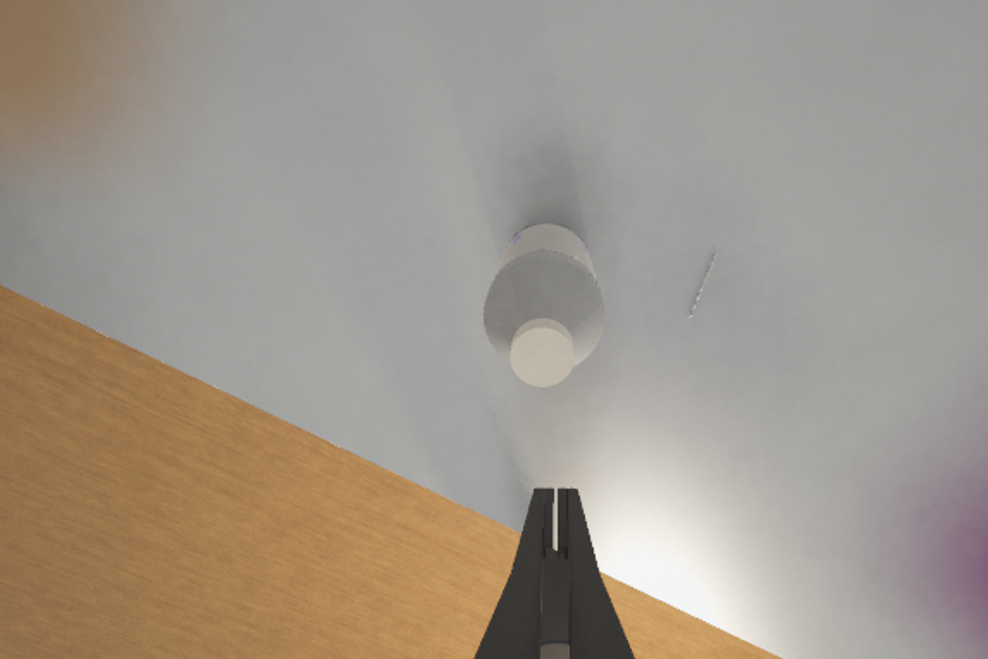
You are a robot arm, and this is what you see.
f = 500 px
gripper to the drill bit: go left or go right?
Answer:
Right
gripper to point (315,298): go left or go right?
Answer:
Left
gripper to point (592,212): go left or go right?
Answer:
Right
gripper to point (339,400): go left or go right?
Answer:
Left
